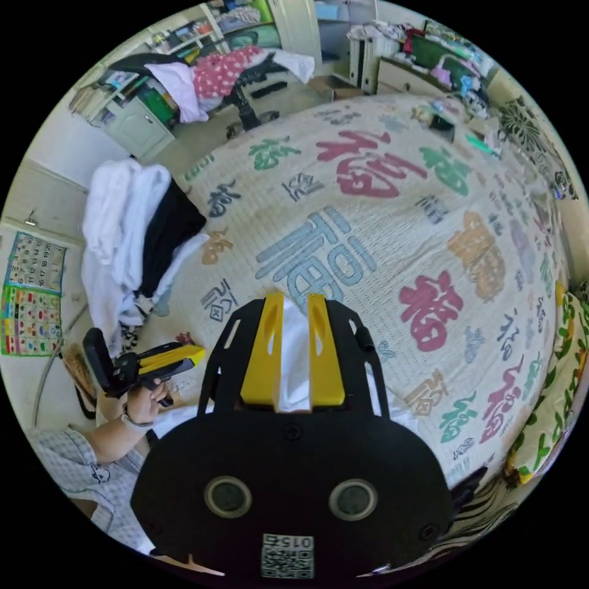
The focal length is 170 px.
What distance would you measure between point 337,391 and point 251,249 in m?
0.245

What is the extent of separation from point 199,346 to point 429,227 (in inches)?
17.31

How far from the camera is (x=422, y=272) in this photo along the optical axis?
0.222m

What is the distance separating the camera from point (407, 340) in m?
0.220

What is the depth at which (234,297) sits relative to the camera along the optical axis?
25.9cm

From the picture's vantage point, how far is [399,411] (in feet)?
0.670

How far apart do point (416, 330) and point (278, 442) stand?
26.2 cm

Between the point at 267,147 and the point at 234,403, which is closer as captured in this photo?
the point at 234,403

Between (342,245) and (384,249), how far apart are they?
0.216ft

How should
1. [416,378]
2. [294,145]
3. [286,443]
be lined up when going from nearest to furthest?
[286,443] → [416,378] → [294,145]

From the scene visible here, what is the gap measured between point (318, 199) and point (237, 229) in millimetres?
143

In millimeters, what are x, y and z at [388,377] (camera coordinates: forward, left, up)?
(219, -143, -118)

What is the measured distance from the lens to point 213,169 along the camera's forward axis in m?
0.298

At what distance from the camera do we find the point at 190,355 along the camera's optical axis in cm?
23.0

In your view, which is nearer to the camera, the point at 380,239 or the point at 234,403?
the point at 234,403

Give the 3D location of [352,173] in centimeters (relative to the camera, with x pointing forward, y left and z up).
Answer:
(25.2, -10.8, 22.5)

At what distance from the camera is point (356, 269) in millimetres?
238

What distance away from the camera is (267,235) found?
10.19 inches

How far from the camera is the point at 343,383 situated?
63 mm

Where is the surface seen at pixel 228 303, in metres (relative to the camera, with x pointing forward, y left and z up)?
(0.260, 0.100, -0.007)

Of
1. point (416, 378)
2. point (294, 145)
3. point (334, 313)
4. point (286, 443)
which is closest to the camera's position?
point (286, 443)

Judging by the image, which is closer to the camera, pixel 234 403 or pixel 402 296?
pixel 234 403

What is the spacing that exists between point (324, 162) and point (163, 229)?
0.983ft
